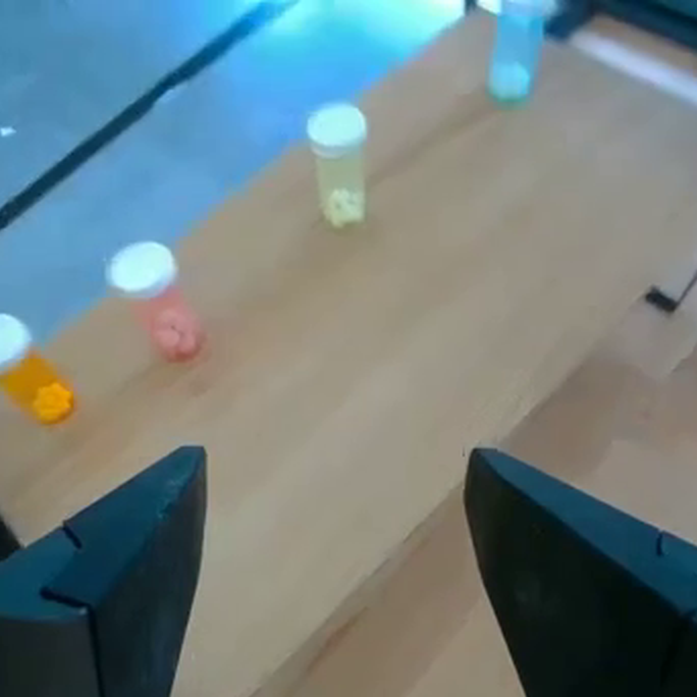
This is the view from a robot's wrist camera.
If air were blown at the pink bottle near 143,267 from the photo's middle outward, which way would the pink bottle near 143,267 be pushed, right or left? left
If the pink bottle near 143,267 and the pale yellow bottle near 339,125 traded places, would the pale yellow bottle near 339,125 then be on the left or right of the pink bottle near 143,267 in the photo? left
